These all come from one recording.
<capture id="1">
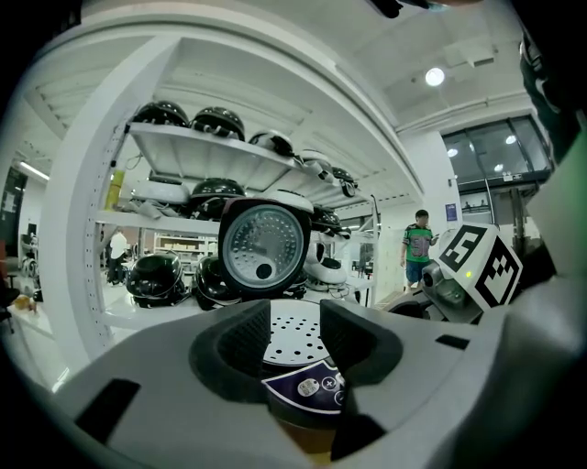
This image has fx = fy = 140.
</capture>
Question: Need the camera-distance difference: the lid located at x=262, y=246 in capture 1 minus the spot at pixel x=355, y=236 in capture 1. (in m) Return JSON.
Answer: {"answer_m": -0.70}

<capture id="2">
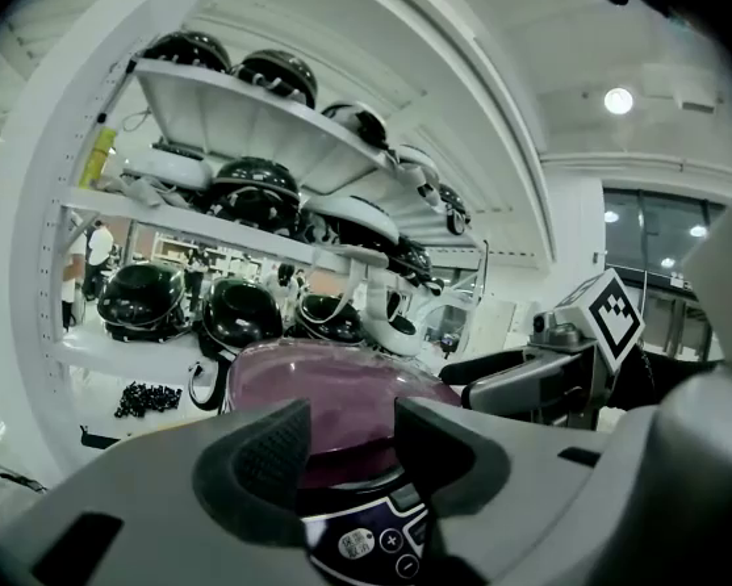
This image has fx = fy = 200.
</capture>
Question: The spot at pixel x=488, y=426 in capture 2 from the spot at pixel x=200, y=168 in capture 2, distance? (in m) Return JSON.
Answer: {"answer_m": 0.75}

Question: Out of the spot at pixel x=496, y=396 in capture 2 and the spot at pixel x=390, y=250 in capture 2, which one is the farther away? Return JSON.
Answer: {"answer": "spot at pixel x=390, y=250 in capture 2"}

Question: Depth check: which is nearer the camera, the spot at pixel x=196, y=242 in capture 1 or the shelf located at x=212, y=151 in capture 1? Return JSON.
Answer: {"answer": "shelf located at x=212, y=151 in capture 1"}

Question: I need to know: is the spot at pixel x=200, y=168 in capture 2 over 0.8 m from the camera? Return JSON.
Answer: {"answer": false}

